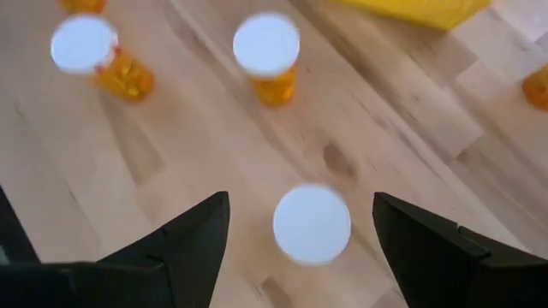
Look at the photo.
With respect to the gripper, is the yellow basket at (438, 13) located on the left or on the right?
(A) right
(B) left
(A)
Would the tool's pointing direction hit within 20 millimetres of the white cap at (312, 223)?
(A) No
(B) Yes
(A)
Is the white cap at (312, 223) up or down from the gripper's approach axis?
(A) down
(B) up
(A)
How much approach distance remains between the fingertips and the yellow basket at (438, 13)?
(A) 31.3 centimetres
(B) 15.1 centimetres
(B)
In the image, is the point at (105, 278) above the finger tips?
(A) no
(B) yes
(A)
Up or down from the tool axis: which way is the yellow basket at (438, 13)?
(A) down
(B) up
(B)
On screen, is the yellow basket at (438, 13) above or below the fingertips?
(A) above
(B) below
(A)
